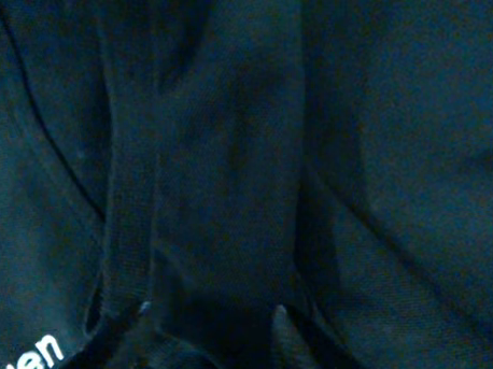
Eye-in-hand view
Expressed in the hand's own frame, the displacement to the black garment @ x=222, y=160 is 0.004 m to the right, 0.031 m up and 0.042 m forward.
Centering the tool tip on the small white logo @ x=28, y=367 calls for a sideways translation of 0.062 m to the left.
In the gripper's frame, the small white logo @ x=28, y=367's up/down displacement from the approach line is 0.032 m down.
